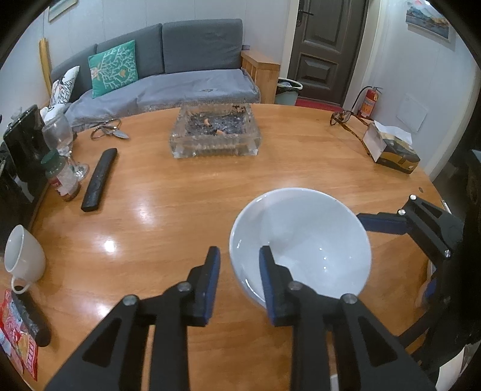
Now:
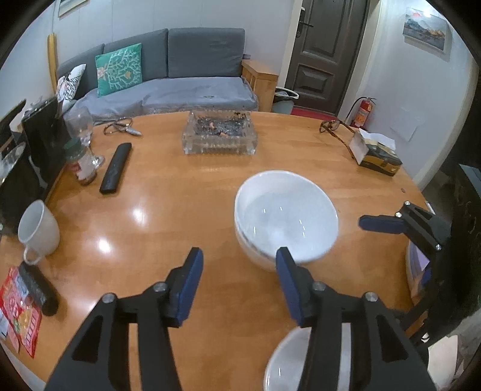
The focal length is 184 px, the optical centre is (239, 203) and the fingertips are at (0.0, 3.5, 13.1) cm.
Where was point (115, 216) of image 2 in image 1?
[98, 236]
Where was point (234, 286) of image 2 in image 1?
[233, 326]
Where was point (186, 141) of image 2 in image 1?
[176, 143]
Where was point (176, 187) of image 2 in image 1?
[164, 200]
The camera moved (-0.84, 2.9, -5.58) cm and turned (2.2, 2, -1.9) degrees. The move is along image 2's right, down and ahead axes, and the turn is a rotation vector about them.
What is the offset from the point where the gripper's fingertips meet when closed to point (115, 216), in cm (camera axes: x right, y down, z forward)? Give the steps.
Same point in image 1: (98, 236)
Lens distortion: too large to triangulate
Estimated depth ≈ 24.3 cm
Right of the camera ≈ -19.7 cm
Down from the camera ≈ 2.0 cm
Offset = (right, down, depth) − fingertips = (-19.7, 2.0, 24.3) − (0.0, 3.5, 13.1) = (-19.7, -1.5, 11.2) cm
Between the fingers? no
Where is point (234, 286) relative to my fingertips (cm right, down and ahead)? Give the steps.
Same point in image 1: (233, 326)
Lens distortion: too large to triangulate
Estimated depth ≈ 20.6 cm
Right of the camera ≈ -0.7 cm
Down from the camera ≈ 10.0 cm
Offset = (right, down, depth) − fingertips = (-0.7, 10.0, 20.6) − (0.0, 3.5, 13.1) = (-0.7, 6.5, 7.5) cm
Between the fingers? no
